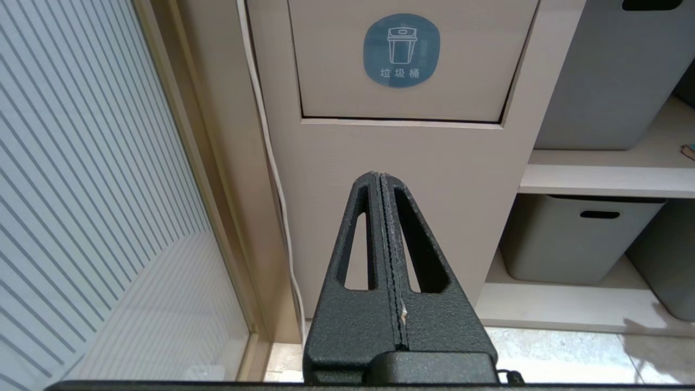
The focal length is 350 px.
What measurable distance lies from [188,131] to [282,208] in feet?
0.675

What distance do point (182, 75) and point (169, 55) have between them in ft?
0.099

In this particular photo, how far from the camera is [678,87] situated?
2.810 ft

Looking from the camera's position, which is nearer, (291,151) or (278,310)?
(291,151)

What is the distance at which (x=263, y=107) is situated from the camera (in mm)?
470

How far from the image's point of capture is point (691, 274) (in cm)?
79.0

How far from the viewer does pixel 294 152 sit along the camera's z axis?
57.9 cm

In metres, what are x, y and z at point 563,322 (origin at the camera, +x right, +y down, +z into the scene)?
(0.529, 0.301, 0.858)

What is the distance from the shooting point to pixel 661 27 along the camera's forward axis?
20.39 inches

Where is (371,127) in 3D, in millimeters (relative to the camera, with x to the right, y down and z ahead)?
(36, -109, 540)

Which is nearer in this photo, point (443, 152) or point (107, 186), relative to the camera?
point (107, 186)

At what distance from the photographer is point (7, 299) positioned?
0.242 meters

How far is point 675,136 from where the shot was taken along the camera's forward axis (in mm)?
715

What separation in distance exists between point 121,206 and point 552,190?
2.093 feet

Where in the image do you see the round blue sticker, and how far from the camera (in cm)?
(402, 50), 47.1 cm

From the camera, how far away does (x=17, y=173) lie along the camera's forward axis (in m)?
0.242

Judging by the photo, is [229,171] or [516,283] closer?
[229,171]

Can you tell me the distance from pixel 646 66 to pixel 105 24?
740 mm
